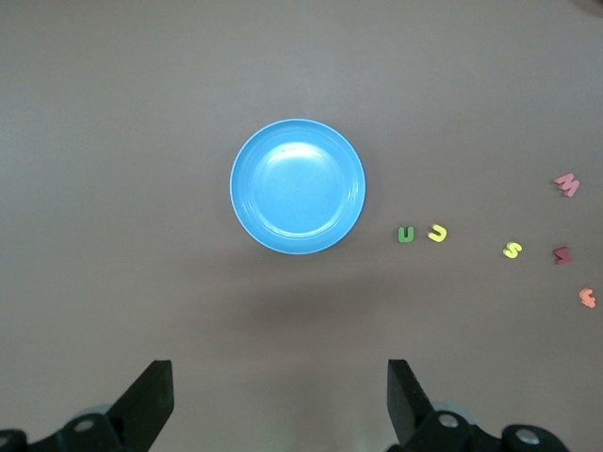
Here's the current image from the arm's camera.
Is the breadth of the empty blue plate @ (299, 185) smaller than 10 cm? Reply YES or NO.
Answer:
NO
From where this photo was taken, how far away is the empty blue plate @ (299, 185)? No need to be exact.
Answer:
55 cm
